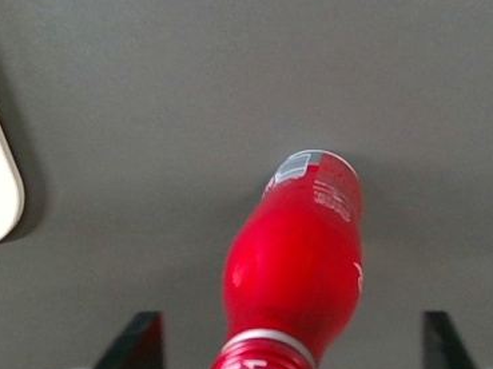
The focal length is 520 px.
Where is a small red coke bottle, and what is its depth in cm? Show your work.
Pixel: (293, 273)
Opposite edges: (223, 299), (346, 324)
Span in pixels = sqrt((346 - 223)^2 + (324 - 299)^2) = 126 px
Physical span: about 3.7 cm
Distance = focal length * physical span / span in pixels = 520 * 3.7 / 126 = 15.3 cm
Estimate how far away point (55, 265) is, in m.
0.30
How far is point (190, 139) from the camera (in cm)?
28.4
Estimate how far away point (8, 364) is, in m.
0.32
